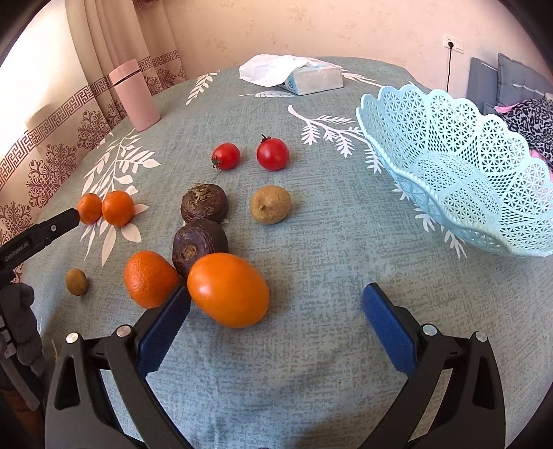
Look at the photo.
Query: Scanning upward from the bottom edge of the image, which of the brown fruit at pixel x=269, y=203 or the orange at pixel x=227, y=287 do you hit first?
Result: the orange
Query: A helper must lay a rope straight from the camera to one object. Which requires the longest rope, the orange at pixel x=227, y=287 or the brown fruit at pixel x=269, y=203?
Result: the brown fruit
